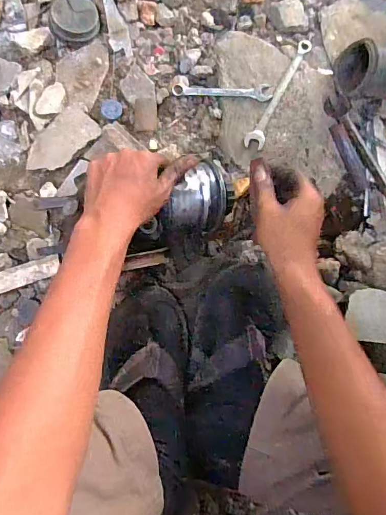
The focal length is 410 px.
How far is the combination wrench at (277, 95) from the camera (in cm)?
61.9
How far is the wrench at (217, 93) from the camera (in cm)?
61.3
